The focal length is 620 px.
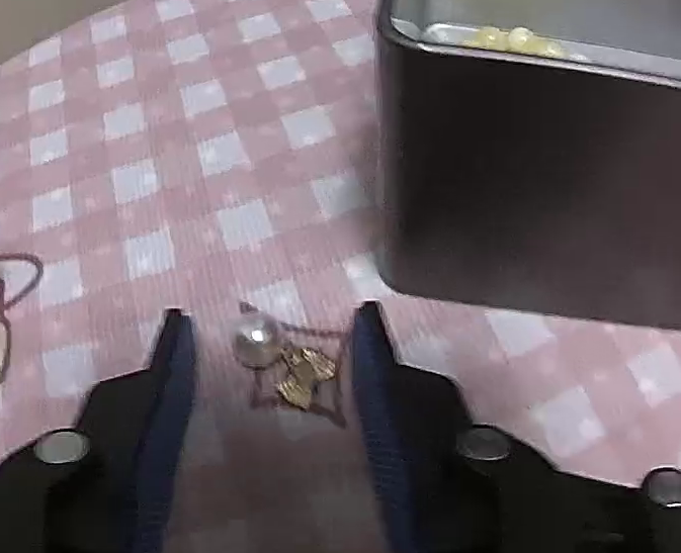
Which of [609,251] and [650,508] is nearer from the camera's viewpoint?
[650,508]

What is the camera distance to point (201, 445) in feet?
0.41

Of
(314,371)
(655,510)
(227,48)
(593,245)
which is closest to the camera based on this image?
(655,510)

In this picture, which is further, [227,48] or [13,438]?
[227,48]

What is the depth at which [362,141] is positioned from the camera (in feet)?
0.53

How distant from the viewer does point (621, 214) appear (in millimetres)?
100

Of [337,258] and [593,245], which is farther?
[337,258]

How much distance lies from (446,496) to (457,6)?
0.479 ft

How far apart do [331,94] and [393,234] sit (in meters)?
0.07

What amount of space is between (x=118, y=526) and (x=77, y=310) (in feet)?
0.27

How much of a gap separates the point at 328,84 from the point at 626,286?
3.98 inches

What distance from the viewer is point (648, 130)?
0.08 metres

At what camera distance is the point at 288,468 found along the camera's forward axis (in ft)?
0.40

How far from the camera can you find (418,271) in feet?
0.43

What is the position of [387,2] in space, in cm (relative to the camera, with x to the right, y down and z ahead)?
(0.8, -4.0, 8.6)

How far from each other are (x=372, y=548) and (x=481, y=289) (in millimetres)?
57

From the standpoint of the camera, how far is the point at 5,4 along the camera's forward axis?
60.5 cm

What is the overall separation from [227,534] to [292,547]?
13 mm

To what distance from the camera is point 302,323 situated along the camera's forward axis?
137 millimetres

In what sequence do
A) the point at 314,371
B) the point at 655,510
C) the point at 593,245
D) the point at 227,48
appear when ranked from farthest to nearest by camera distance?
1. the point at 227,48
2. the point at 314,371
3. the point at 593,245
4. the point at 655,510

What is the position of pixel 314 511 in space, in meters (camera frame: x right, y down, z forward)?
(-0.004, 0.046, 0.116)

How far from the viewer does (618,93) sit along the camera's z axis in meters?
0.08

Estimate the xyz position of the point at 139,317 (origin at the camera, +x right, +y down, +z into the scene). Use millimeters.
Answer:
(-46, 10, 139)
